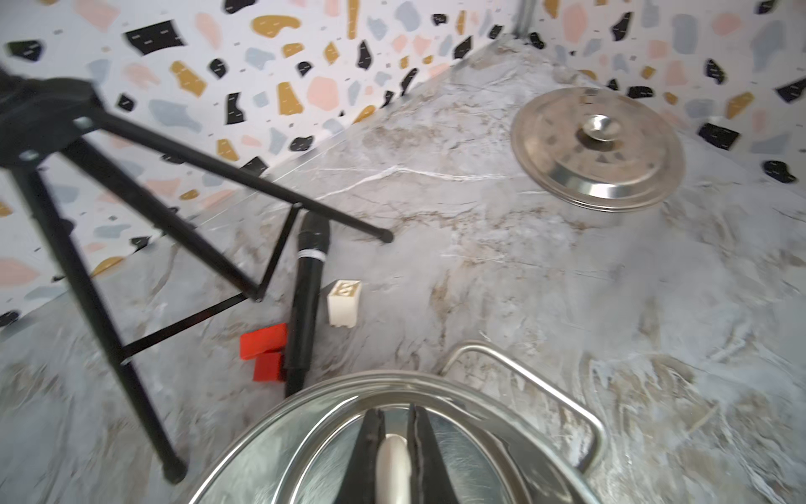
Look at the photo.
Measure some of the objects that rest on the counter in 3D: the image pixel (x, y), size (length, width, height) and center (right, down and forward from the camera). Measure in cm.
1. white block: [343, 300], [5.6, 3.6, 3.6], [-7.3, 6.0, 35.8] cm

